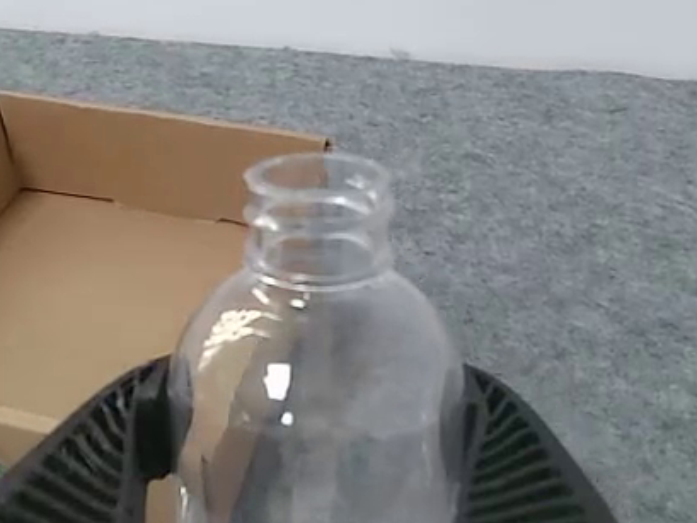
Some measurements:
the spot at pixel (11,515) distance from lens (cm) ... 9
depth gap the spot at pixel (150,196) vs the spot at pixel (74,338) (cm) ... 5
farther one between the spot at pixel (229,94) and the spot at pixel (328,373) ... spot at pixel (229,94)
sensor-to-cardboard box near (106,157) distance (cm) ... 33
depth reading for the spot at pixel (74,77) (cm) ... 43
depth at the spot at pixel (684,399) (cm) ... 28
